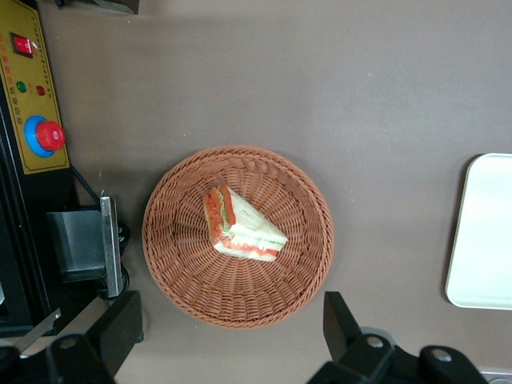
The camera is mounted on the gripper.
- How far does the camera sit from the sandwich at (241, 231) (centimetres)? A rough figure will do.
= 40
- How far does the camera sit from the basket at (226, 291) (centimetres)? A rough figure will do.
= 53
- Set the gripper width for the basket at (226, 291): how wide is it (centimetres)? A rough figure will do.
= 29
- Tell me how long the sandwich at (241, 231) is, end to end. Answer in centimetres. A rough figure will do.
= 14
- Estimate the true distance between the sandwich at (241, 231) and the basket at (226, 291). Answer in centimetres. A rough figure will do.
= 17
